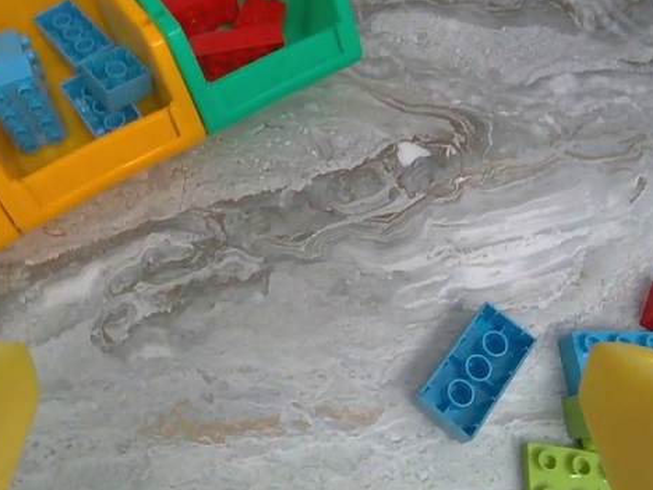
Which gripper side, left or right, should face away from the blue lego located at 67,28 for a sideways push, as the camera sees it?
right

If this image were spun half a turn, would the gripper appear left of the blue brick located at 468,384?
no

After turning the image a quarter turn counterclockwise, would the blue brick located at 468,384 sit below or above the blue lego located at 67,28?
above

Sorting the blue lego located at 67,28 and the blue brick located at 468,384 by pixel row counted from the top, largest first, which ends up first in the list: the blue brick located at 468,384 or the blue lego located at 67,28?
the blue brick

